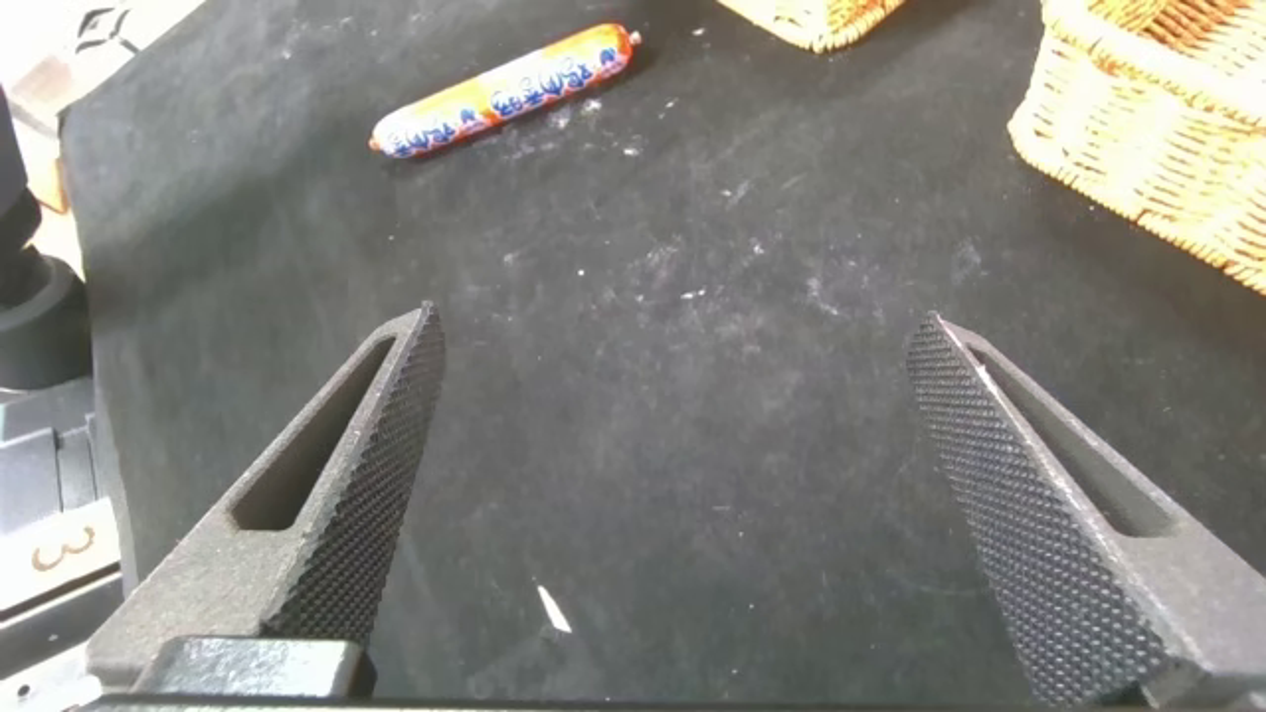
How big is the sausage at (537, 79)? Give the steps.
True size: about 17.6 cm
Endpoints: (373, 149), (639, 36)
Size in pixels = sqrt((639 - 373)^2 + (149 - 36)^2) = 289 px
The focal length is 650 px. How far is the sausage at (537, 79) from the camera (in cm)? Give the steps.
Depth = focal length * true size / size in pixels = 650 * 17.6 / 289 = 39.6 cm
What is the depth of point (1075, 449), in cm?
9.6
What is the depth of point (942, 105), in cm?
29.6
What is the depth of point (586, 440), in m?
0.28
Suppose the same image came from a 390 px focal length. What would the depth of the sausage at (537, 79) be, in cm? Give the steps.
Depth = focal length * true size / size in pixels = 390 * 17.6 / 289 = 23.8 cm
